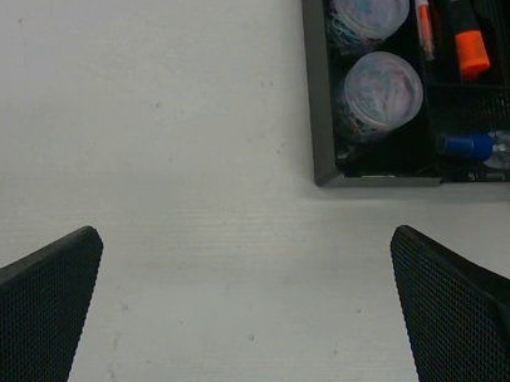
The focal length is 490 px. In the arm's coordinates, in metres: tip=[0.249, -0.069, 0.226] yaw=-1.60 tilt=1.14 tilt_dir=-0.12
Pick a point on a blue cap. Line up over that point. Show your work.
Blue cap: pixel (475, 145)
Where the gripper would land: (193, 297)
Gap right in the picture ≈ 0.225 m
Gap up in the picture ≈ 0.122 m
Picture right, in the arm's axes = (cos(yaw), sin(yaw)) = (cos(-1.60), sin(-1.60)) = (-0.029, -1.000)
Picture up, in the arm's axes = (-sin(yaw), cos(yaw)) = (1.000, -0.029)
Move = gap right × picture right + gap up × picture up = 0.225 × (-0.029, -1.000) + 0.122 × (1.000, -0.029) = (0.115, -0.229) m
New position = tip + move = (0.249, -0.069) + (0.115, -0.229) = (0.364, -0.298) m
Distance to move = √(0.115² + (-0.229)²) = 0.256 m
Lined up before moving (within 0.02 m)? 0.256 ≥ 0.02, so no
